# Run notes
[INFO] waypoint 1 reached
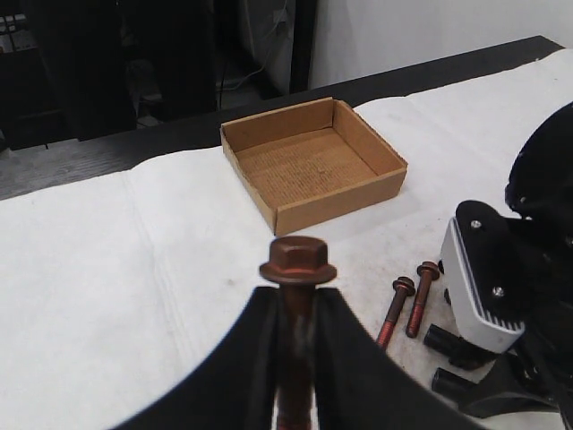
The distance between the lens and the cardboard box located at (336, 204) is 443 mm.
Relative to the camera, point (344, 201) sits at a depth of 446 mm.
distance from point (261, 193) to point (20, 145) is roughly 1468 mm
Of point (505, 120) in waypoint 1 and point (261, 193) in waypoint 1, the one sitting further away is point (505, 120) in waypoint 1.
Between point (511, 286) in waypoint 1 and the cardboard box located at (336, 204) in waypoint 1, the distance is 227 mm.
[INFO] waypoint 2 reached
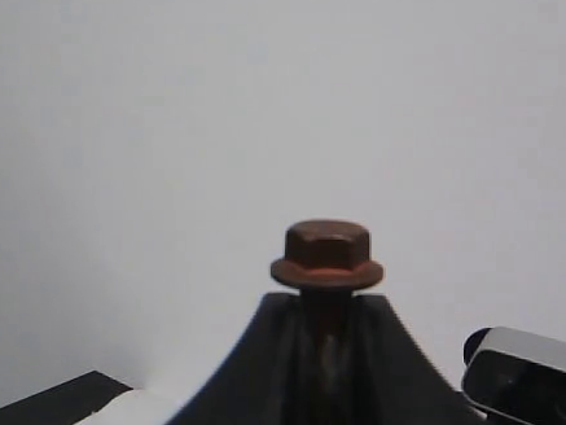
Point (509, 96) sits 608 mm from the camera.
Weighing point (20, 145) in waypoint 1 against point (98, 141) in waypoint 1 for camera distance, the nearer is point (98, 141) in waypoint 1.
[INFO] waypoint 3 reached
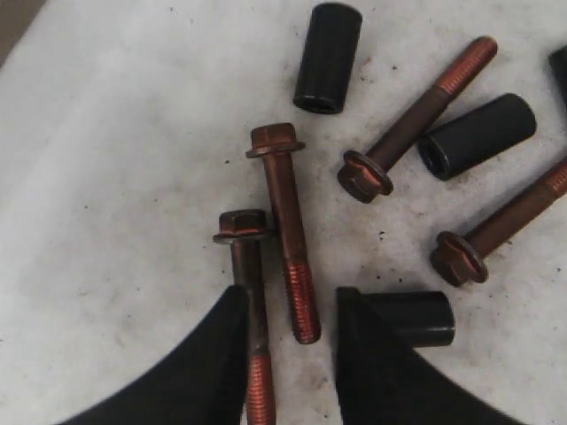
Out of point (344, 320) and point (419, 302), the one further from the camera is point (419, 302).
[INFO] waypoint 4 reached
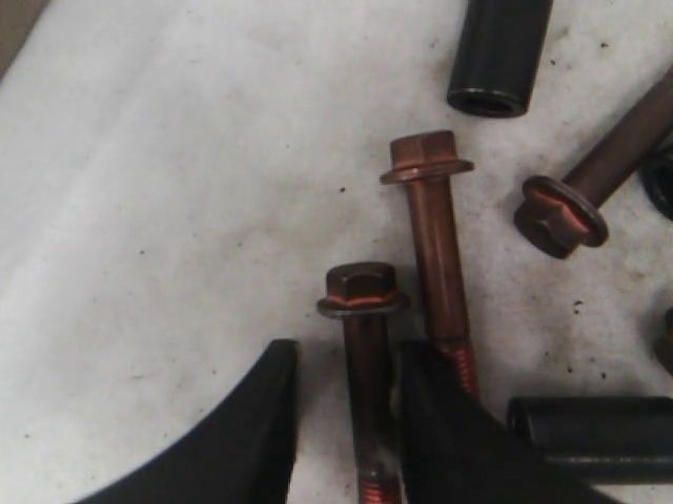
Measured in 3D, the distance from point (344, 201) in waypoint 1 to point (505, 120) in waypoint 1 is 307 mm.
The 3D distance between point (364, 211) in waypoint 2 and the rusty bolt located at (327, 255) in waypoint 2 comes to 589 mm.
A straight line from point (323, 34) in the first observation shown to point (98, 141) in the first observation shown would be 1066 mm long.
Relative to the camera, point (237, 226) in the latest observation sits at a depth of 123 mm.
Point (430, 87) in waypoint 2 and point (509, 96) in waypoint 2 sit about 78 mm from each other.
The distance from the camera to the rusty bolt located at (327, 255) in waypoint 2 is 111 mm.
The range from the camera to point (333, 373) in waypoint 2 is 111 mm.
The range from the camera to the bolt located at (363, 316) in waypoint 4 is 109 mm.
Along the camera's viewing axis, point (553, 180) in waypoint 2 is 603 mm out.
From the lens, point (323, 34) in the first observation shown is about 1439 mm away.
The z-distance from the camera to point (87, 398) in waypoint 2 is 835 mm.
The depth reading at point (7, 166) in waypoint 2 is 906 mm.
